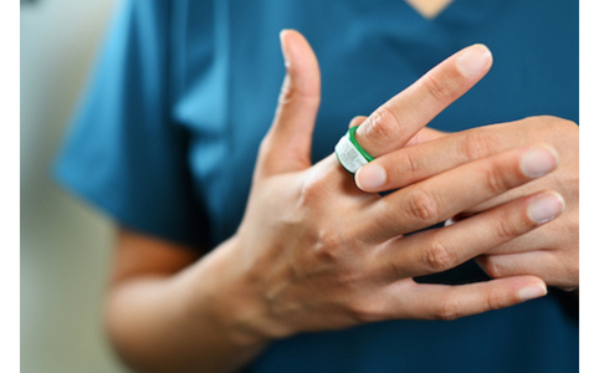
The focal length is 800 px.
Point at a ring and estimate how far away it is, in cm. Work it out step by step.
Location: (351, 152)
Opposite edges: (346, 133), (357, 169)
Apparent size = √((357 - 346)² + (169 - 133)²) = 38 px
True size ≈ 1.9 cm
Depth = focal length × true size / apparent size = 800 × 1.9 / 38 = 40.0 cm
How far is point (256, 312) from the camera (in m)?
0.49
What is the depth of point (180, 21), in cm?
57.8
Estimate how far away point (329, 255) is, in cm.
43.0
